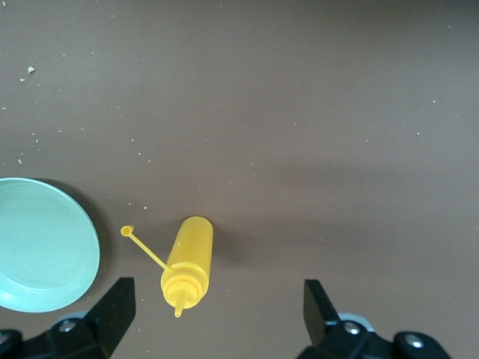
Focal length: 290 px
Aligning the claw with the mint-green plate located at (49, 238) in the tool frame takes 262 mm left and 52 mm down.
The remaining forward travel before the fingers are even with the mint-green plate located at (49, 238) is 245 mm.
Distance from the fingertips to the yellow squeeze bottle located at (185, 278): 125 mm.
